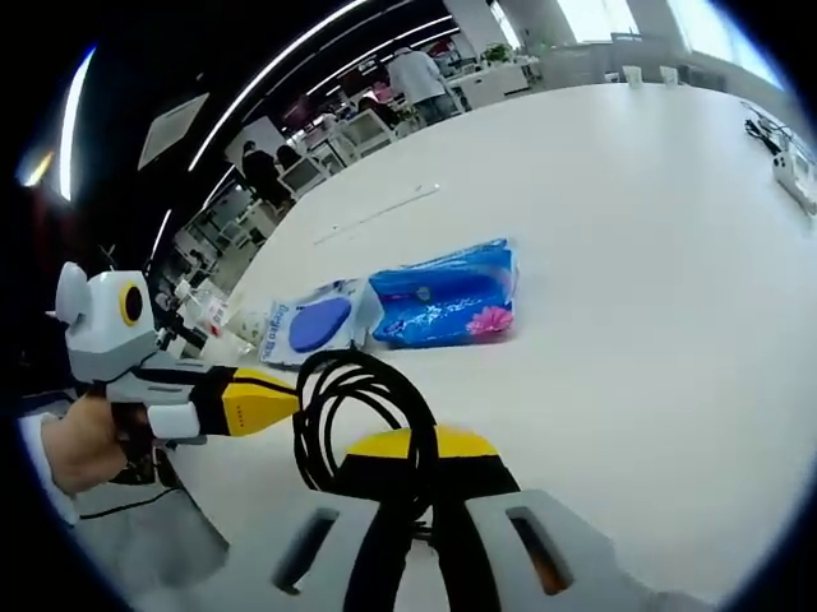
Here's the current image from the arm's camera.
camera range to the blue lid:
32 centimeters
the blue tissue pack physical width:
8 centimeters
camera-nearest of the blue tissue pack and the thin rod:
the blue tissue pack
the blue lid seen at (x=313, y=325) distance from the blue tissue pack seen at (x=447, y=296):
18 centimeters
